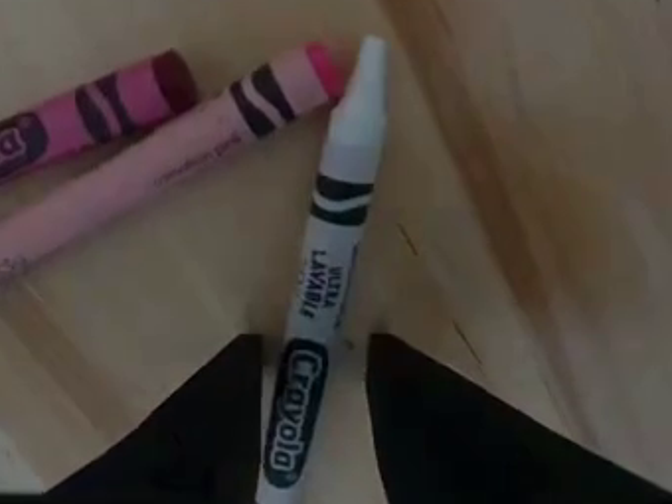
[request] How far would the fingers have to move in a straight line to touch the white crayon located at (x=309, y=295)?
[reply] approx. 1.8 centimeters
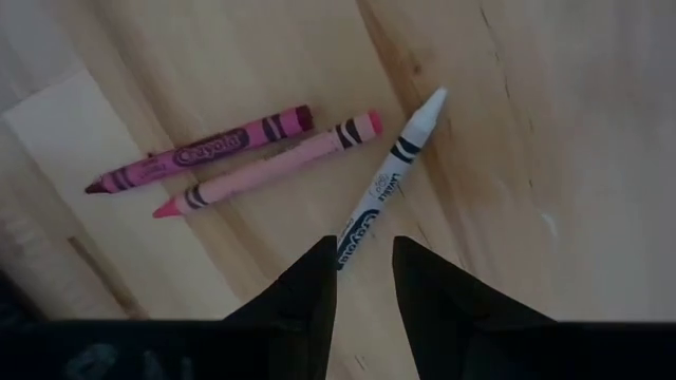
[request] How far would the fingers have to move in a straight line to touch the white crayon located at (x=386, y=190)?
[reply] approx. 2.3 centimeters
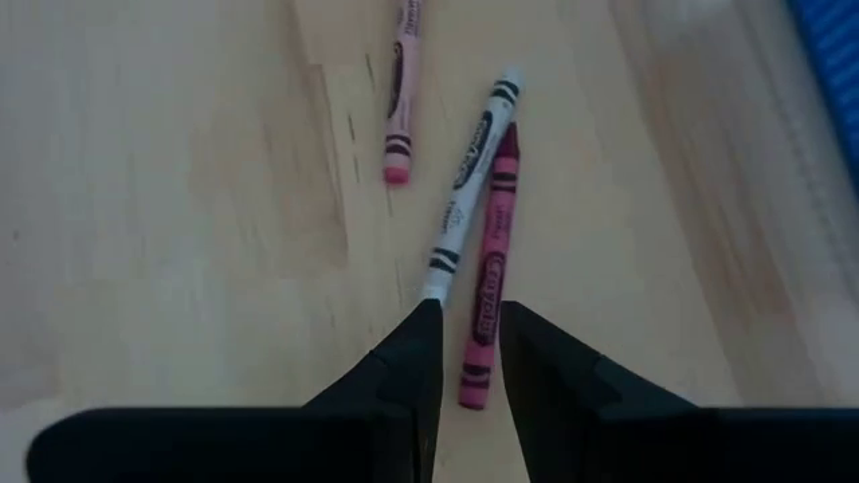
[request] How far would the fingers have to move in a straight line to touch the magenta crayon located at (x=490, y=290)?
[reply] approx. 2.8 centimeters
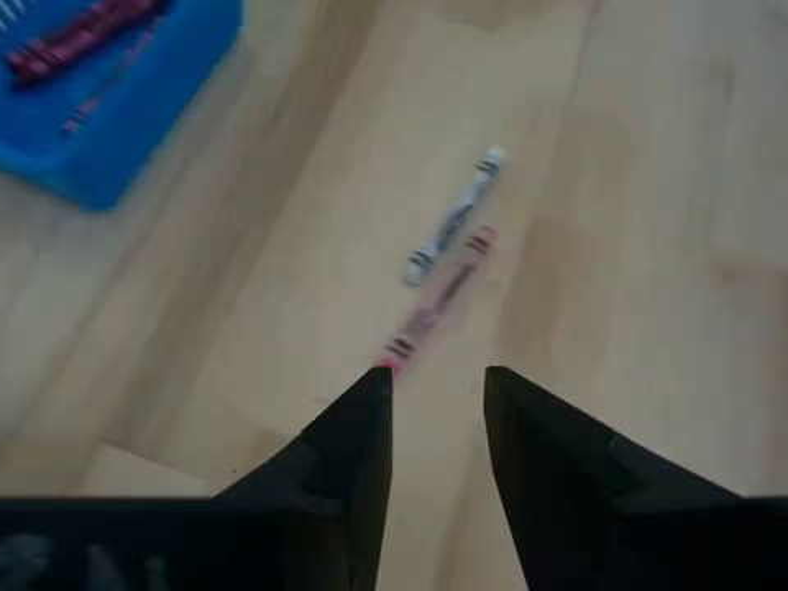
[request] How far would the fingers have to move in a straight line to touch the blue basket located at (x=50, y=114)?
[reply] approx. 23.8 centimeters
